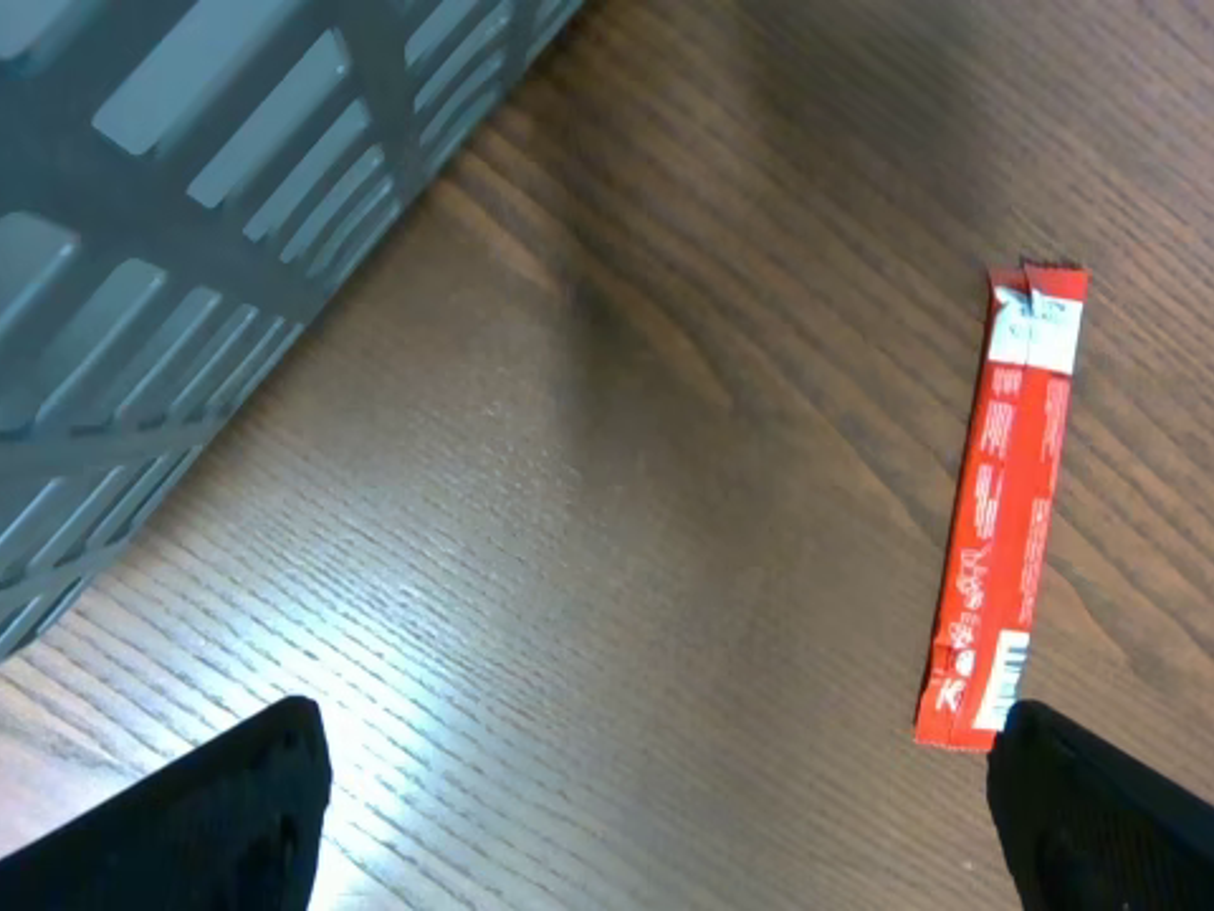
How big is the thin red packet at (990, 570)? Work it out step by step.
Actual size ≈ 15.7 cm
Endpoints: (962, 747), (1041, 265)
Apparent size = sqrt((1041 - 962)^2 + (747 - 265)^2) = 488 px
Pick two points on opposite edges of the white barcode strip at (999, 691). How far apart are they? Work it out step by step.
Actual size ≈ 3.2 cm
Endpoints: (990, 726), (1017, 631)
Apparent size = sqrt((1017 - 990)^2 + (726 - 631)^2) = 99 px
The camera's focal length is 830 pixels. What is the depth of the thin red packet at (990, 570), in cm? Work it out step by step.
Distance = focal length * actual size / apparent size = 830 * 15.7 / 488 = 26.7 cm
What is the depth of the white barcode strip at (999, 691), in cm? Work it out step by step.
Distance = focal length * actual size / apparent size = 830 * 3.2 / 99 = 26.8 cm
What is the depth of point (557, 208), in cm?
24.8
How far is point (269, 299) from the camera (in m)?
0.17
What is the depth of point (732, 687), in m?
0.26
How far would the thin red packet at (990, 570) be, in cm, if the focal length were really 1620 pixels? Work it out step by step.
Distance = focal length * actual size / apparent size = 1620 * 15.7 / 488 = 52.1 cm
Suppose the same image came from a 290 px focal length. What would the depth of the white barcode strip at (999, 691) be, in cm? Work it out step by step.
Distance = focal length * actual size / apparent size = 290 * 3.2 / 99 = 9.4 cm
